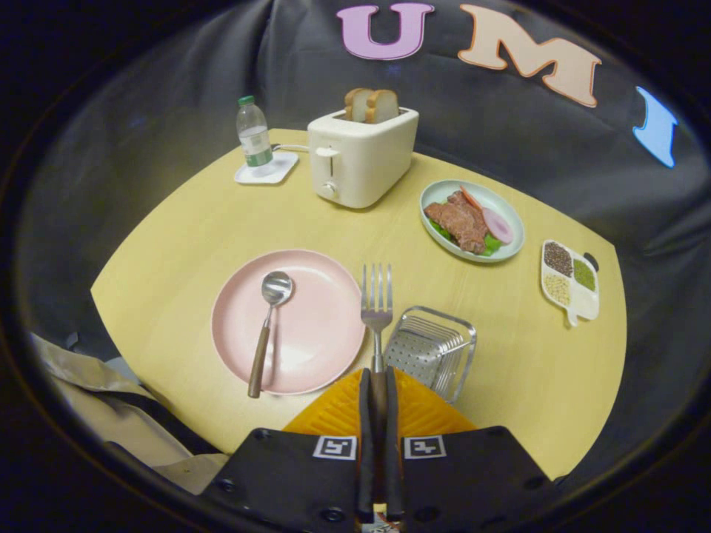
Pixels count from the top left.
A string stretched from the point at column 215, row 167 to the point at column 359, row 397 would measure 728 mm.
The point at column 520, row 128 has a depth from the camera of 392 mm.
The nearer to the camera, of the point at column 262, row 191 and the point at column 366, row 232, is the point at column 366, row 232.
